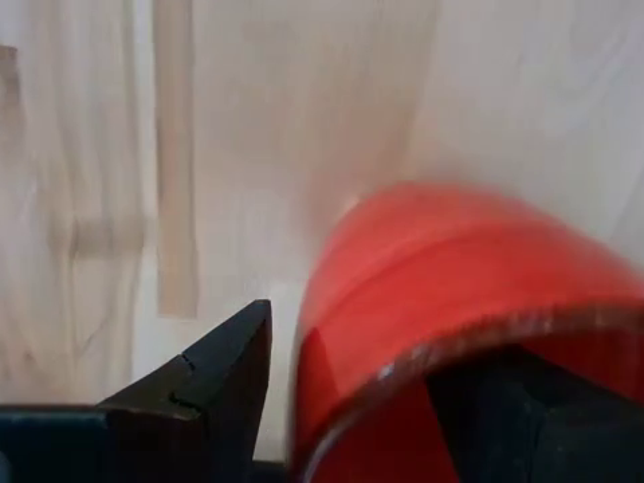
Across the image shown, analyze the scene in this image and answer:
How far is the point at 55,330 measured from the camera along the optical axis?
17.9 centimetres

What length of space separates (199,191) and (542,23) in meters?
0.126

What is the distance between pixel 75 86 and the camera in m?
0.140

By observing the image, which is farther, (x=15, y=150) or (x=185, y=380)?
(x=15, y=150)

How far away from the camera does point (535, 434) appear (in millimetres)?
62

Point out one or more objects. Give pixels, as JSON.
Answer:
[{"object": "glossy red ceramic mug", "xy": [456, 322]}]

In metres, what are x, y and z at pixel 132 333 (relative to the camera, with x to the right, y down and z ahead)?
(-0.080, 0.039, 0.181)

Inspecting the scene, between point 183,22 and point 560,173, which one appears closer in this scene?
point 183,22

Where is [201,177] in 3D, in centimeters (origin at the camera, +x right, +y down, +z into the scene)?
(-4.3, -2.3, 15.4)

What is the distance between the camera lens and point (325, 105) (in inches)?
5.75

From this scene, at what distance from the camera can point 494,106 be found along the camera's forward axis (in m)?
0.149

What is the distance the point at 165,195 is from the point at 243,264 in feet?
0.128

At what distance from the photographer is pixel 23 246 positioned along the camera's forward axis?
16.2 centimetres

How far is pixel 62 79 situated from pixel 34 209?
0.163 ft

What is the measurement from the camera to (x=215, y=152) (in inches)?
5.94

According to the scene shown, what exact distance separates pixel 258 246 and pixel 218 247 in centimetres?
1.5

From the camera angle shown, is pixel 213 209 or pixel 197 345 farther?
pixel 213 209

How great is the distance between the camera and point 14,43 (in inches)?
5.27
